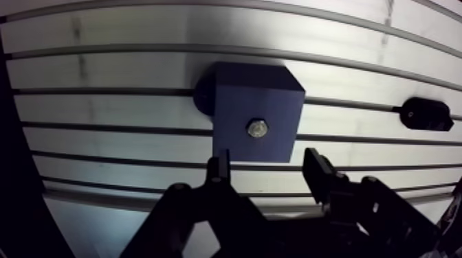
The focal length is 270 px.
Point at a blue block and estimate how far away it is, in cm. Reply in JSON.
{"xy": [234, 103], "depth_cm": 21.5}
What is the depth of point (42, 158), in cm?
33.0
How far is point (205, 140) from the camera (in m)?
0.316
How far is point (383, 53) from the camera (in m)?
0.258
